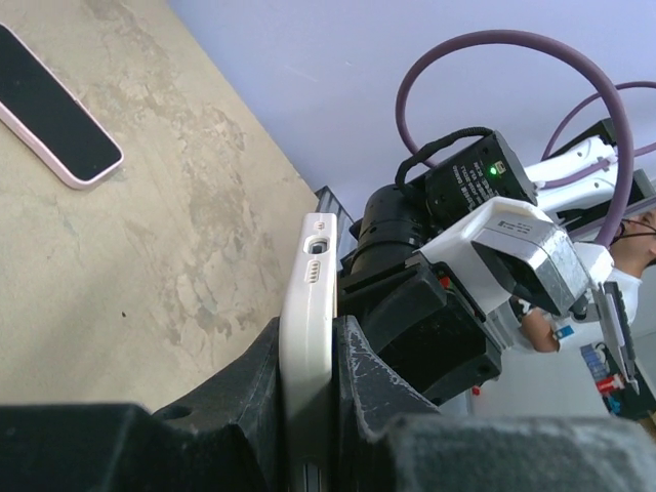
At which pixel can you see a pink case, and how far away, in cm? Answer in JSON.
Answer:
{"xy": [21, 97], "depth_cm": 36.6}

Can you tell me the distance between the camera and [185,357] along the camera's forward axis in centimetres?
40.4

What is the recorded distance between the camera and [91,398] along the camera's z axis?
318mm

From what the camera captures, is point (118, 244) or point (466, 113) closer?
point (118, 244)

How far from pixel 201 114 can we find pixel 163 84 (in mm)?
61

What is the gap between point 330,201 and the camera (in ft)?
2.753

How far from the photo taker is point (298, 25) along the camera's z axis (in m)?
0.685

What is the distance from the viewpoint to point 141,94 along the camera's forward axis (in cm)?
51.9

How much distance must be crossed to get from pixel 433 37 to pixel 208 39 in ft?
1.171

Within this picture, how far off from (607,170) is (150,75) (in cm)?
52.8

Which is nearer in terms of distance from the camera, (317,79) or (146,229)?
(146,229)

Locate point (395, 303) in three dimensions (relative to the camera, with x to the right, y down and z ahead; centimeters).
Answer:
(3.2, 2.8, 20.9)

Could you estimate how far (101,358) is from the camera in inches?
13.30

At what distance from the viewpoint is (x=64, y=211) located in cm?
36.7

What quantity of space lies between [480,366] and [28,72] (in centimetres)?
42.9

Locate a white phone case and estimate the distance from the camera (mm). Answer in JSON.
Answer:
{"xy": [309, 298], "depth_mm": 106}

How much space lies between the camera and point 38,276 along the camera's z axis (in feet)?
1.068

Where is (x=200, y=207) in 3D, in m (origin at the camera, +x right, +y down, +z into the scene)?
(-0.148, -0.045, 0.518)

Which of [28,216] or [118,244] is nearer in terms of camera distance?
[28,216]
